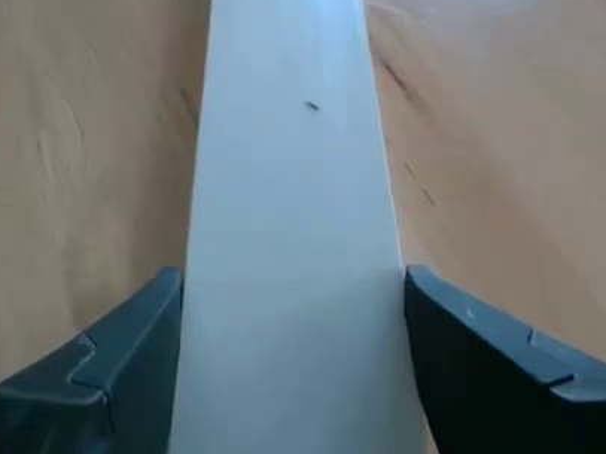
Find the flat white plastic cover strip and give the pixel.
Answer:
(289, 198)

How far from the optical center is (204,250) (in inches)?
4.12

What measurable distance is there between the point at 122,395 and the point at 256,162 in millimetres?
68

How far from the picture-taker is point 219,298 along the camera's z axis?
101mm

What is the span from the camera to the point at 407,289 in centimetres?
10.2

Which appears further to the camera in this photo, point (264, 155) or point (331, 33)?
point (331, 33)

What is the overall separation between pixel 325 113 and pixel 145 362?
81mm

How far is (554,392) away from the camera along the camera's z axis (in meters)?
0.06

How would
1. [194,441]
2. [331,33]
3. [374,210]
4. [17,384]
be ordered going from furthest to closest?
[331,33] > [374,210] > [194,441] > [17,384]

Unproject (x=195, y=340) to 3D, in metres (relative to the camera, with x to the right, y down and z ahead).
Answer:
(-0.022, 0.023, 0.096)

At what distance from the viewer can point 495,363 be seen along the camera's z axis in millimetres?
74

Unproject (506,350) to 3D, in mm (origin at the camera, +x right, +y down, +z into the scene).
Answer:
(29, 18, 73)

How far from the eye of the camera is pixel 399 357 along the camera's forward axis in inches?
4.01

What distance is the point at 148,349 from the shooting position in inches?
2.83

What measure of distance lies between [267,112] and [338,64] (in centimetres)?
2.7

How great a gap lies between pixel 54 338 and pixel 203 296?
1.79 inches

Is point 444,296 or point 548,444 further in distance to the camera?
point 444,296

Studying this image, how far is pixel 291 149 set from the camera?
12.1 cm
